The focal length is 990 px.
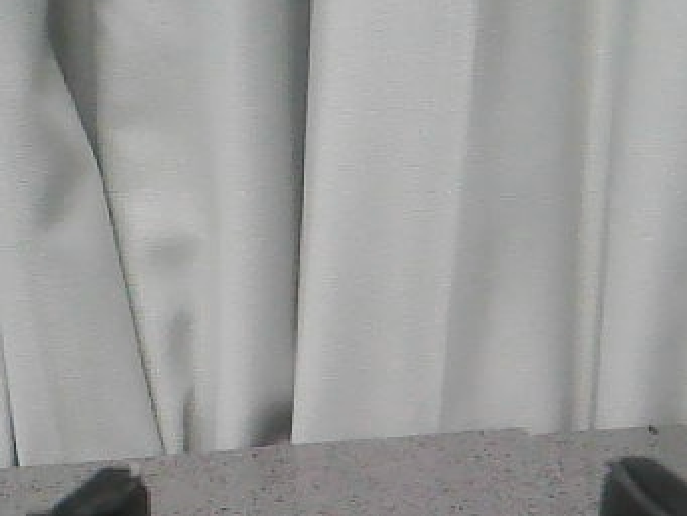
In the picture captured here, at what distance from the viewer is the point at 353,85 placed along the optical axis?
50.9 cm

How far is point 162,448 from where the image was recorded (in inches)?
22.46

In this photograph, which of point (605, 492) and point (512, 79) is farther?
point (512, 79)

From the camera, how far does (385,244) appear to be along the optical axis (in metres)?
0.539

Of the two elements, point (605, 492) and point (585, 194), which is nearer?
point (605, 492)

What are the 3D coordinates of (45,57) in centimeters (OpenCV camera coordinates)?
(-14.6, -9.8, 49.9)

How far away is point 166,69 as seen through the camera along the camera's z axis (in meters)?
0.524

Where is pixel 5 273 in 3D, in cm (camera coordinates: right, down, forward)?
(-17.2, 0.8, 51.3)

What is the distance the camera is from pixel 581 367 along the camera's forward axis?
1.966 feet

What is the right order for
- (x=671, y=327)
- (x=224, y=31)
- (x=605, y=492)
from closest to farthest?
(x=605, y=492) < (x=224, y=31) < (x=671, y=327)

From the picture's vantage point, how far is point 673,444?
57.7cm

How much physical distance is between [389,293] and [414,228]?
0.039 meters

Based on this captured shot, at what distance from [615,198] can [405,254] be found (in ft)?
0.419

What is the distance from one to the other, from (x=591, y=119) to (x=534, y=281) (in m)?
0.097

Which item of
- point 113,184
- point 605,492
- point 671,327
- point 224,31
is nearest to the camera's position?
point 605,492

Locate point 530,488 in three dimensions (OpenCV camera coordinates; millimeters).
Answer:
(100, 123, 523)

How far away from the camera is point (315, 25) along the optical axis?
0.509 metres

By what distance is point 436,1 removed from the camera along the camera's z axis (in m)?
0.499

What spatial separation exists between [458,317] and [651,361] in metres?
0.124

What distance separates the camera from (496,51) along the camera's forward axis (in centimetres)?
52.4

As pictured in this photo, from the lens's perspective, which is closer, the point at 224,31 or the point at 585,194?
the point at 224,31

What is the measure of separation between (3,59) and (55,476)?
0.218 meters

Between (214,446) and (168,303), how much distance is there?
0.088 m
